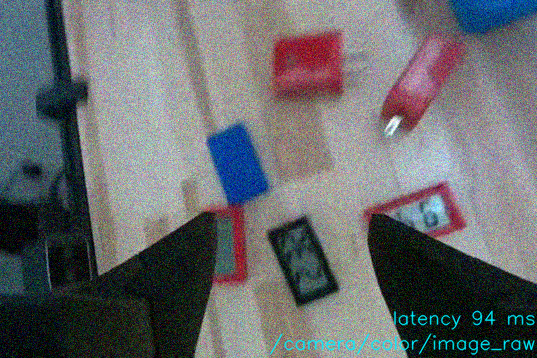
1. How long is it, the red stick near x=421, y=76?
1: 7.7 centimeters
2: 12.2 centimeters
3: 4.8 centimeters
1
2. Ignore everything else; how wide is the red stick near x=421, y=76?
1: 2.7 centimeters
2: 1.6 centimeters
1
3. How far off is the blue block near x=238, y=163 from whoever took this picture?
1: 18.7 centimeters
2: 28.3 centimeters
2
